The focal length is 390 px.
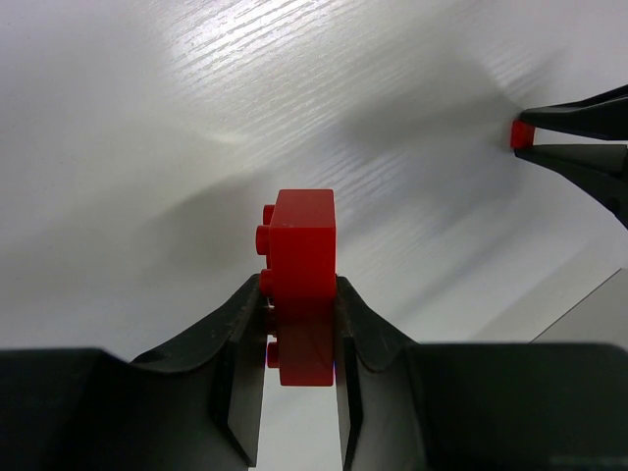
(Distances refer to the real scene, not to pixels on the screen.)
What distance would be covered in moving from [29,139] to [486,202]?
0.23m

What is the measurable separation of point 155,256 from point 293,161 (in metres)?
0.08

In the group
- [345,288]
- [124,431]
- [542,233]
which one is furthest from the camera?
[542,233]

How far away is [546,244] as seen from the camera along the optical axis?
0.914 ft

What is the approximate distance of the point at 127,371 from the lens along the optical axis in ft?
0.14

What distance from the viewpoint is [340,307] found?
107 millimetres

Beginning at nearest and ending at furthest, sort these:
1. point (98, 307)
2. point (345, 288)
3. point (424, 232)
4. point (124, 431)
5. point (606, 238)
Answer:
point (124, 431), point (345, 288), point (98, 307), point (424, 232), point (606, 238)

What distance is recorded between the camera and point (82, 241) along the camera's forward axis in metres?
0.16

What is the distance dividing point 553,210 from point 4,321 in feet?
1.05

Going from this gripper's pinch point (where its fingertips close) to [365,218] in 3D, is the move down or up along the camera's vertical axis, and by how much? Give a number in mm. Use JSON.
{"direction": "up", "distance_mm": 28}

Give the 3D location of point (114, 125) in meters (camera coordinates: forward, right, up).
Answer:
(0.147, -0.078, 0.043)

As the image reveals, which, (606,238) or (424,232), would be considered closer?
(424,232)

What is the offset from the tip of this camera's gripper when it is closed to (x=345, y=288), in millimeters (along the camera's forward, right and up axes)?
(-24, 16, 1)

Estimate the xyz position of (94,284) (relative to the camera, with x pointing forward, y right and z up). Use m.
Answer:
(0.165, -0.096, -0.021)

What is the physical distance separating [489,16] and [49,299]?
0.803ft

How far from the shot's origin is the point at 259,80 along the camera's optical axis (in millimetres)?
162

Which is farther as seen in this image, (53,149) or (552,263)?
(552,263)

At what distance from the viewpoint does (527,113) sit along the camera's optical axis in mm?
216

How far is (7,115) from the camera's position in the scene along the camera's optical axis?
0.13m

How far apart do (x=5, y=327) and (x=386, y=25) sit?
20.9cm

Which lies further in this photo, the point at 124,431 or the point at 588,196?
the point at 588,196

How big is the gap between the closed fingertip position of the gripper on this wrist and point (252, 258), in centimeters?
4.9

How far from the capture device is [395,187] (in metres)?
0.21

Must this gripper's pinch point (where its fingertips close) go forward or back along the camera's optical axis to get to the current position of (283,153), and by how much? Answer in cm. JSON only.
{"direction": "forward", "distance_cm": 2.8}

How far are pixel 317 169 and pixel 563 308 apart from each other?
26.3cm

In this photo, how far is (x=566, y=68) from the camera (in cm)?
22.5

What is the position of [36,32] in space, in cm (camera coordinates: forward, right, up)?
(12.9, -9.5, 6.8)
